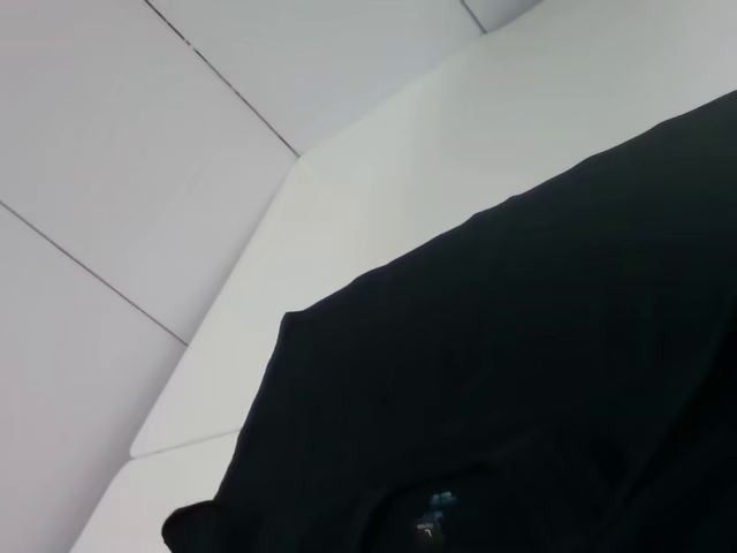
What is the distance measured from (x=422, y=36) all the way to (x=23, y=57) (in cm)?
50.9

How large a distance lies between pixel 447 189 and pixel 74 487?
551 mm

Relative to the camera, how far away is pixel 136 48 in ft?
3.210

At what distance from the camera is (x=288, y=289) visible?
0.821 meters

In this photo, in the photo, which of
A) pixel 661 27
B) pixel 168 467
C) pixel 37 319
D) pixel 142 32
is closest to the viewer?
pixel 661 27

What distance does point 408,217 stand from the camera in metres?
0.720

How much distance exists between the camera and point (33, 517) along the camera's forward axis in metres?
0.776

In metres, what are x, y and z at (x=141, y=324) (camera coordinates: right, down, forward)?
(-0.312, 0.061, 0.933)

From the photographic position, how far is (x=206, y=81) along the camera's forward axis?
1056 millimetres

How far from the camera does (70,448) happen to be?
2.716ft

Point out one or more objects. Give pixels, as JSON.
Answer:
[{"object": "small blue neck label", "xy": [438, 501]}]

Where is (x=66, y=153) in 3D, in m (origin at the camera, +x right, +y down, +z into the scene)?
(-0.396, -0.160, 0.902)

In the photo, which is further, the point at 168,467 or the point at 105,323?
the point at 105,323

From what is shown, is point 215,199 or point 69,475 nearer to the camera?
point 69,475

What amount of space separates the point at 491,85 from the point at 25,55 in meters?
0.579

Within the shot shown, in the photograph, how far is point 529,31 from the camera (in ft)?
2.731

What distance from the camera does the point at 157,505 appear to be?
684 millimetres

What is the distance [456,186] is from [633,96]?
0.183m
